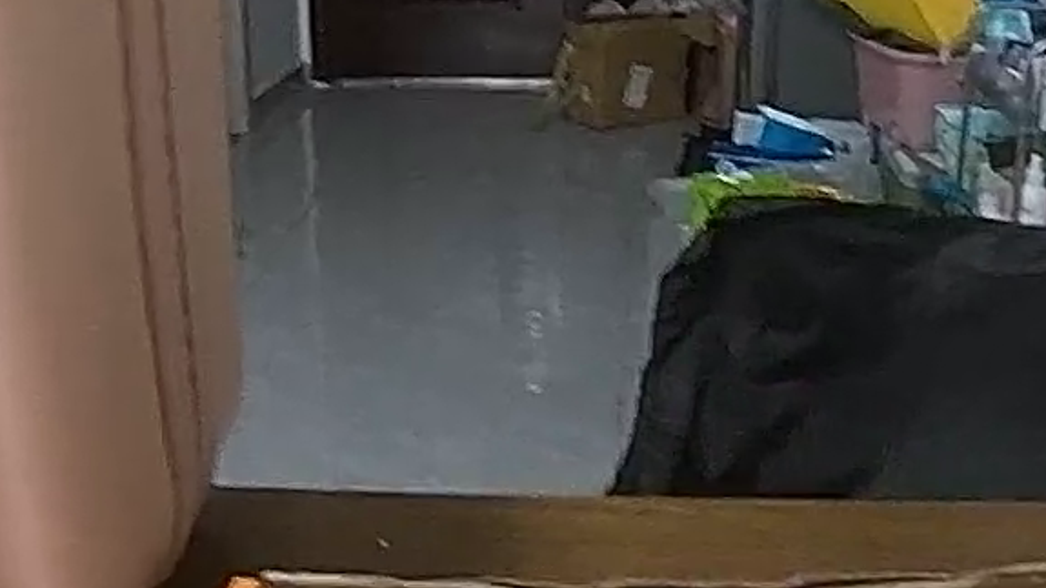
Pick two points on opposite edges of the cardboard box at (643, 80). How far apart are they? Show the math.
Physical size ≈ 33.7 cm
Edges: (642, 13), (645, 124)
Size in the image = √((645 − 642)² + (124 − 13)²) = 111 px
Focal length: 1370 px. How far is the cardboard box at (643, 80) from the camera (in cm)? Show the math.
Distance = focal length × physical size / size in the image = 1370 × 33.7 / 111 = 415.9 cm
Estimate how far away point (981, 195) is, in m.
2.037
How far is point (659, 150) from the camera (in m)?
3.827
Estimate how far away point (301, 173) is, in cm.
361.2
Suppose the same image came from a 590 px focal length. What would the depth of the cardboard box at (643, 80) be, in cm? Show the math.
Distance = focal length × physical size / size in the image = 590 × 33.7 / 111 = 179.1 cm
